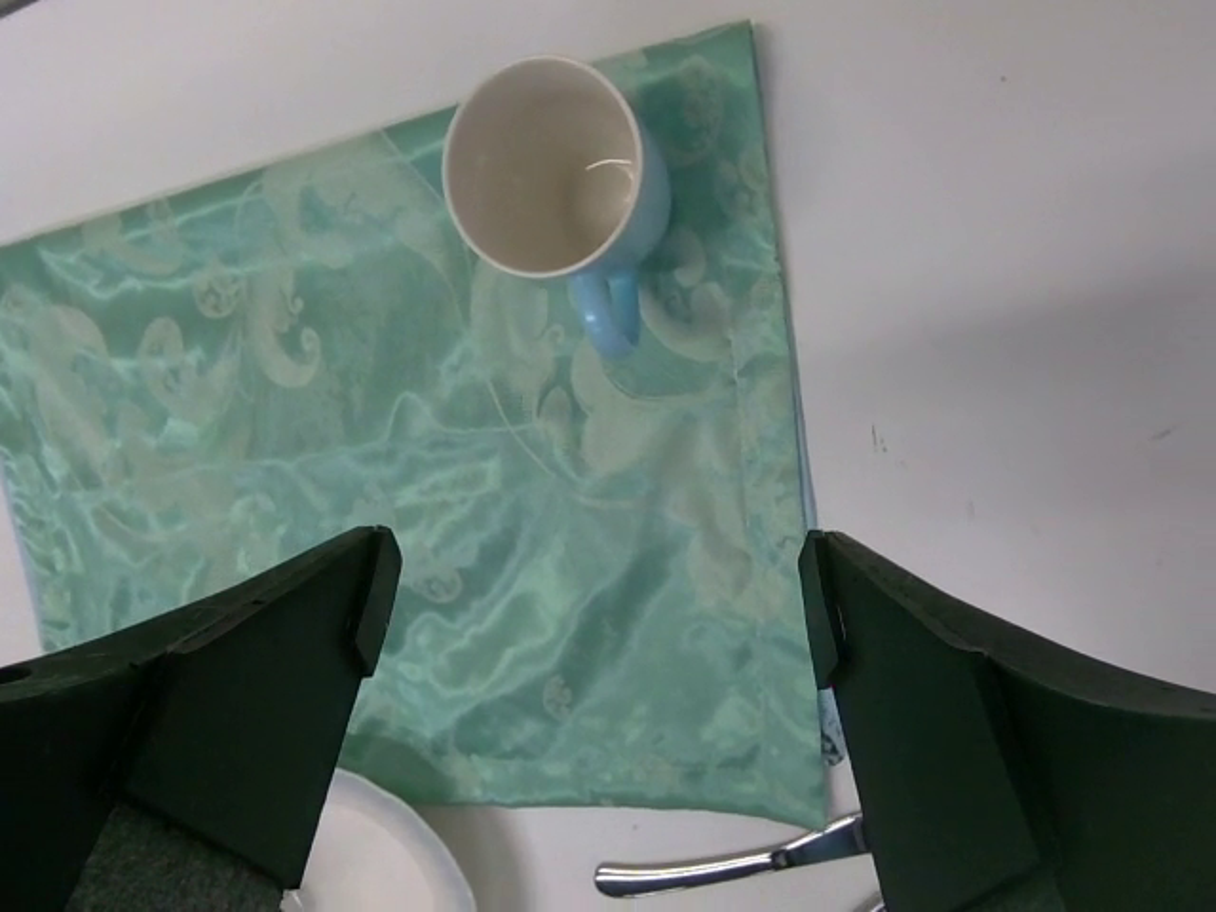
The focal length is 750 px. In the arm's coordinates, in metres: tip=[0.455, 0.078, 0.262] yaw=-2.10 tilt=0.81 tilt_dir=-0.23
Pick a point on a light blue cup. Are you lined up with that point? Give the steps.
Light blue cup: pixel (555, 175)
Going straight down, the gripper lands at: (754, 442)
Offset right in the image: about -0.095 m
Offset up in the image: about 0.130 m
Image right, in the arm's axes = (cos(yaw), sin(yaw)) = (cos(-2.10), sin(-2.10)) = (-0.505, -0.863)
Image up, in the arm's axes = (-sin(yaw), cos(yaw)) = (0.863, -0.505)
Move = offset right * image right + offset up * image up = -0.095 * (-0.505, -0.863) + 0.130 * (0.863, -0.505) = (0.160, 0.016) m
New position = tip + move = (0.455, 0.078) + (0.160, 0.016) = (0.615, 0.094) m
Distance to move = sqrt(0.160^2 + 0.016^2) = 0.161 m
Lined up (within 0.02 m)? 0.161 >= 0.02, so no
